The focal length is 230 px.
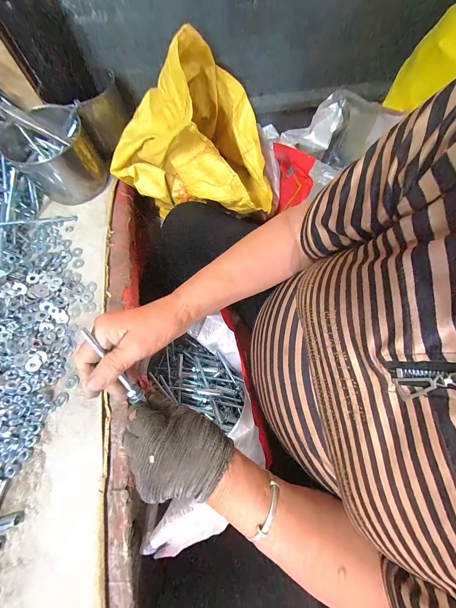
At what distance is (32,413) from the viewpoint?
30.7 centimetres

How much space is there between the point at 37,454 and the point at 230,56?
2.817 feet

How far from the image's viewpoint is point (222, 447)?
23.9 cm

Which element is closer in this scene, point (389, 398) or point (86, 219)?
point (389, 398)

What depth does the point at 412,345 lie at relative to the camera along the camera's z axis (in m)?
0.157

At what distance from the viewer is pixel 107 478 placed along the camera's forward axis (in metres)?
0.283

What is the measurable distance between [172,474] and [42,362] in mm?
253

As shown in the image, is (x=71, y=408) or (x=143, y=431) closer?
(x=143, y=431)

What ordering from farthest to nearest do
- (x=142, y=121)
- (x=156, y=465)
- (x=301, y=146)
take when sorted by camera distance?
1. (x=301, y=146)
2. (x=142, y=121)
3. (x=156, y=465)

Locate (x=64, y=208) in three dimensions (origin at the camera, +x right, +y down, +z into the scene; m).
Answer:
(-0.307, -0.179, 0.429)

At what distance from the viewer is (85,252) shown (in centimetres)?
40.2

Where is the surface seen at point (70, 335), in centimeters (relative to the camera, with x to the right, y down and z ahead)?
(-24.2, 4.9, 34.9)

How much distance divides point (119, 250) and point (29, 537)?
1.292 ft

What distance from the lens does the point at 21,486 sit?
28.2cm

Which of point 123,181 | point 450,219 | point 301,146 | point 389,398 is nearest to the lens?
point 450,219

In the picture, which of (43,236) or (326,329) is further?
(43,236)

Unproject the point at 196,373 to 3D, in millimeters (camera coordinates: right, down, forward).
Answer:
(-68, 150, 491)

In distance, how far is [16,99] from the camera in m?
0.430

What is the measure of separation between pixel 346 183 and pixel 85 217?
0.434m

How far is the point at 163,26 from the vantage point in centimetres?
40.9

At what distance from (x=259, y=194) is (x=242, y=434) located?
52.4 cm

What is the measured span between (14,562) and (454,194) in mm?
539

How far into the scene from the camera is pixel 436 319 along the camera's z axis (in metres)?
0.144
